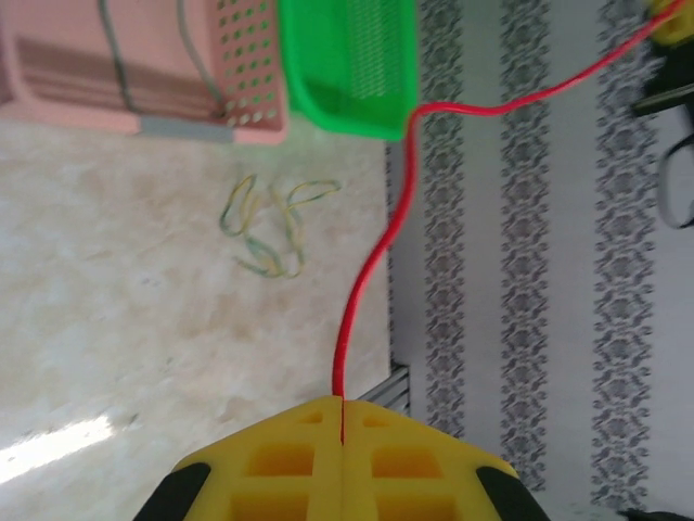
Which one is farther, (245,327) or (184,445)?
(245,327)

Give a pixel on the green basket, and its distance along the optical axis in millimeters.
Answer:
(347, 92), 584 millimeters

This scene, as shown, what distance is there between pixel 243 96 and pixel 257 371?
0.925 ft

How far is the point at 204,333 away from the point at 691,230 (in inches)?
24.70

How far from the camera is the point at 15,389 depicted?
27.7cm

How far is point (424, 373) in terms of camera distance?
78.8 cm

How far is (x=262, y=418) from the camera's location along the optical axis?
0.474 m

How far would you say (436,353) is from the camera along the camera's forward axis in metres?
0.773

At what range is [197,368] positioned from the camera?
1.310ft

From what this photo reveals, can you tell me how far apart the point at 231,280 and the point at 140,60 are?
0.210 m

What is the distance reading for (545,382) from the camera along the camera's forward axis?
67.6cm

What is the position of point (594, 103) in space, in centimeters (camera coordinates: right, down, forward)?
(36.9, -23.2, 61.2)

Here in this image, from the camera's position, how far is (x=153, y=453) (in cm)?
36.1

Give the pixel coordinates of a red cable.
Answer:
[363,277]

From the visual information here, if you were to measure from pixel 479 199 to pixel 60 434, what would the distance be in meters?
0.639

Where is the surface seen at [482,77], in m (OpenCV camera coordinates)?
(0.233, -0.305, 0.693)

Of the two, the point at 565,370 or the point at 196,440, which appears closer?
the point at 196,440

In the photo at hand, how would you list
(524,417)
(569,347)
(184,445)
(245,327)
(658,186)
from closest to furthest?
1. (184,445)
2. (245,327)
3. (658,186)
4. (569,347)
5. (524,417)

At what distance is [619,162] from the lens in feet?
1.969
